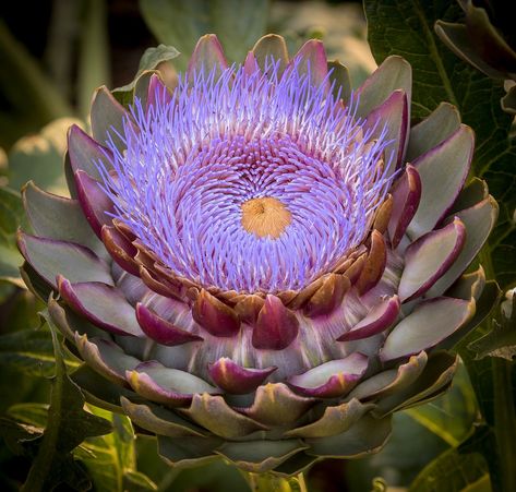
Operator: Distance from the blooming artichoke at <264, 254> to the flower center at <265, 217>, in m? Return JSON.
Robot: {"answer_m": 0.018}
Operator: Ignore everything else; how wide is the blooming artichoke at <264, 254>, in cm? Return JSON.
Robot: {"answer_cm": 14.1}
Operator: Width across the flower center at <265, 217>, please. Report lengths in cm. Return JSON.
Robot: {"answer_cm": 1.5}
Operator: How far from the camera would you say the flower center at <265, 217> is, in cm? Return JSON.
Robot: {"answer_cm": 46.7}
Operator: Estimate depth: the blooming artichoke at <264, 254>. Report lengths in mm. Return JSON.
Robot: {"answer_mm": 453}
